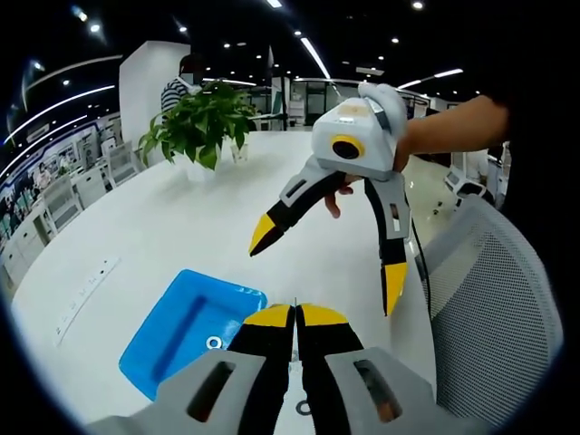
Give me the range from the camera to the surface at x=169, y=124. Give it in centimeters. Around 42.7 cm.
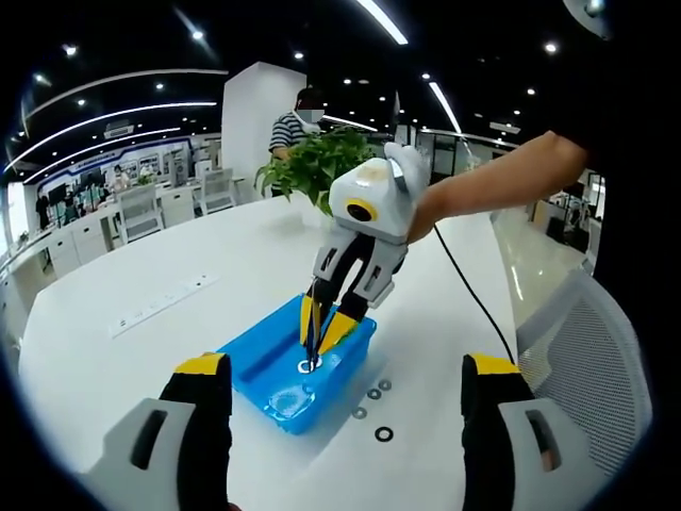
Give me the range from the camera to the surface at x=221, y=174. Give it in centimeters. Around 234.4 cm.
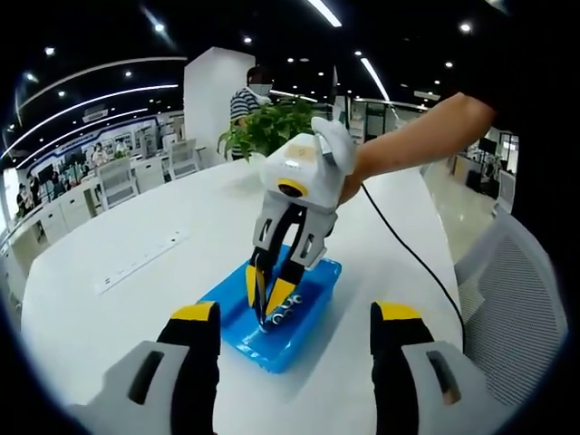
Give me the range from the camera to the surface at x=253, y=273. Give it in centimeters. Around 19.6 cm.
